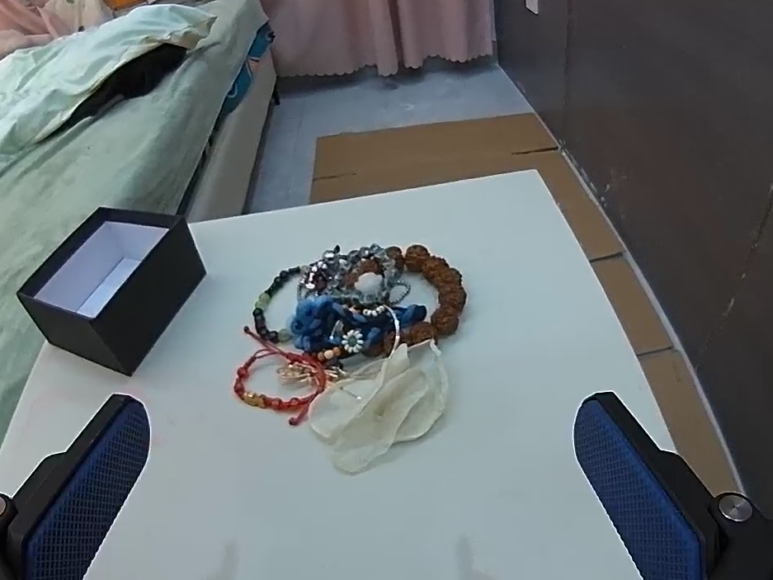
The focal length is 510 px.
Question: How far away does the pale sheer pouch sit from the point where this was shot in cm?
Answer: 26.9

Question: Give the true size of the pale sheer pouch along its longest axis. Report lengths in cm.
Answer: 8.3

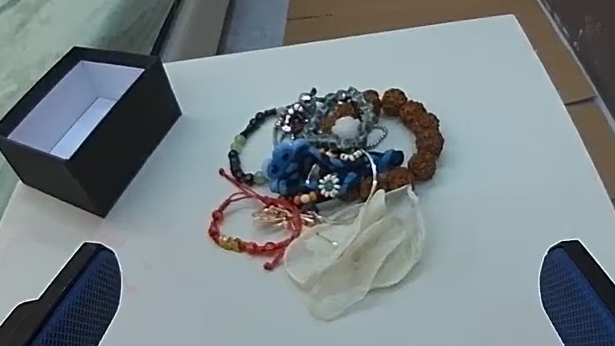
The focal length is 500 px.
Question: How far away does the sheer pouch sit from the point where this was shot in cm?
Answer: 26.5

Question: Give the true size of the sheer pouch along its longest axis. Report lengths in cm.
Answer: 8.2

